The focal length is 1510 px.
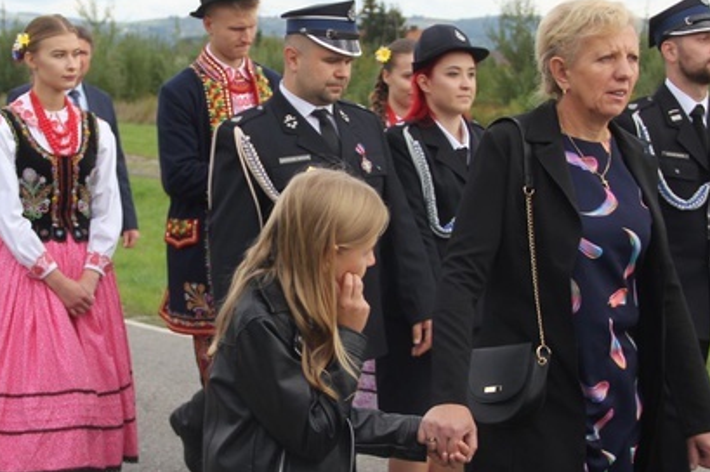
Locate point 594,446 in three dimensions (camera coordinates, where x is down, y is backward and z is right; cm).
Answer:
(55, -399, 63)

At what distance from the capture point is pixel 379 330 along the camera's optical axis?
5.63 meters

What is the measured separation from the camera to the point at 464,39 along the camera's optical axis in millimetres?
6017

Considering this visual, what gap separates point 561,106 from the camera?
13.7ft

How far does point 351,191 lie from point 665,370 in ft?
3.40

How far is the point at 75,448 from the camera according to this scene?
5.83 metres

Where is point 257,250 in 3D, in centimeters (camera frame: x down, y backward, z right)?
(4, -373, -24)

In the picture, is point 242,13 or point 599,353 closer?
point 599,353

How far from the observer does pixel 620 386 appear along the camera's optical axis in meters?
4.00

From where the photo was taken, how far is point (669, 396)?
410 cm

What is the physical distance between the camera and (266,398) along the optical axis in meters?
3.59

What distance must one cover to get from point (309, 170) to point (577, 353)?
2.78 feet

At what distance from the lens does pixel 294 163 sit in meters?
5.58

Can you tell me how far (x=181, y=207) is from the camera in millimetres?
6488

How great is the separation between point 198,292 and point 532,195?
2.69m

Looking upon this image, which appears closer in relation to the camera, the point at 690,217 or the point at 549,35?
the point at 549,35

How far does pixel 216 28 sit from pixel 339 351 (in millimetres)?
3059

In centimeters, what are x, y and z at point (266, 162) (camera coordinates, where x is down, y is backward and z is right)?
(-27, -557, -33)

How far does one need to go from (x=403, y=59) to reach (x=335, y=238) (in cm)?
358

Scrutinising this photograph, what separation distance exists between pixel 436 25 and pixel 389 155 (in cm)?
61

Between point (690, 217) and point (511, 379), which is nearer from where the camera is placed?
point (511, 379)
